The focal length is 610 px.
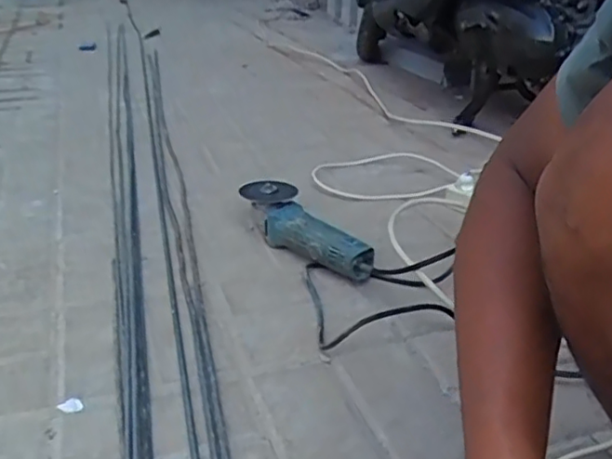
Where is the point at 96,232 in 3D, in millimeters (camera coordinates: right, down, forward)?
(-374, 6, 1095)

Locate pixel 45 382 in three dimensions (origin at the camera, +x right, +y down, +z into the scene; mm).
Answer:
(-309, 181, 727)

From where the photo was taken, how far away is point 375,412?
2.250 feet

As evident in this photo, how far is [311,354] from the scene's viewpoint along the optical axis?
777 mm

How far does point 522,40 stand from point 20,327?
3.728 feet

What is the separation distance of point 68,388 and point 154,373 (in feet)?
0.331

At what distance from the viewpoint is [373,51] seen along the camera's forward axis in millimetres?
2293

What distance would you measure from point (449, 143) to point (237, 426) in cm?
106.0

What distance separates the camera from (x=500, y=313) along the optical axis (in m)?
0.372

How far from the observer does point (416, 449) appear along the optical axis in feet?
2.071

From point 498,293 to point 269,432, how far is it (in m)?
0.362

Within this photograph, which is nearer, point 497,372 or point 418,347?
point 497,372

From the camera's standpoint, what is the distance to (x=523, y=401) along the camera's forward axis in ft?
1.123

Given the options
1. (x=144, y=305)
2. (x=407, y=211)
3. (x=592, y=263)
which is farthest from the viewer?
(x=407, y=211)

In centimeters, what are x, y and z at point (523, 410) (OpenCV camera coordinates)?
(12.0, 10.0, 34.0)

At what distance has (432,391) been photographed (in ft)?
2.340

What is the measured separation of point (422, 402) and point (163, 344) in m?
0.342

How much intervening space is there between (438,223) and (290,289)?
0.306 m

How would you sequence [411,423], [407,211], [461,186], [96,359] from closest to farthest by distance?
[411,423] < [96,359] < [407,211] < [461,186]

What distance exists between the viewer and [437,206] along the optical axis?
3.398 ft

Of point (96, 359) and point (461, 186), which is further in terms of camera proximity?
point (461, 186)

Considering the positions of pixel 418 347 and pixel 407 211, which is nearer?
pixel 418 347

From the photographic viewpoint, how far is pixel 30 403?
0.691 meters
